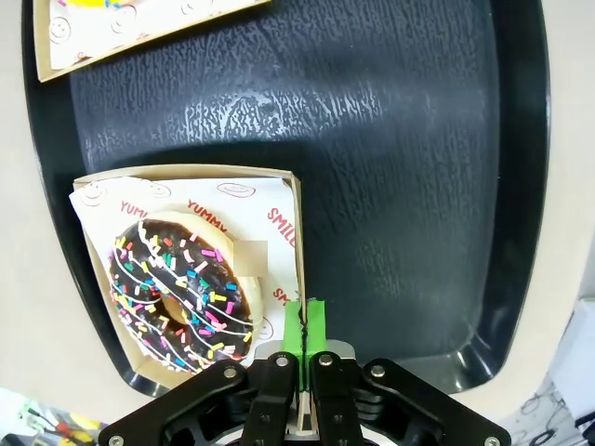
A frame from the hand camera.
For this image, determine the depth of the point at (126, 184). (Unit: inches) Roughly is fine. 5in
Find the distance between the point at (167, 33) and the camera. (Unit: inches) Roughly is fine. 5in
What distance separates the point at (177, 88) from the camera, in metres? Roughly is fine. 0.16m
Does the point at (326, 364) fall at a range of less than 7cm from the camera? no
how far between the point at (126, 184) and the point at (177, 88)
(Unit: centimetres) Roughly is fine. 6cm
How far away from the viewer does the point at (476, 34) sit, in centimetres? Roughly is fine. 14cm
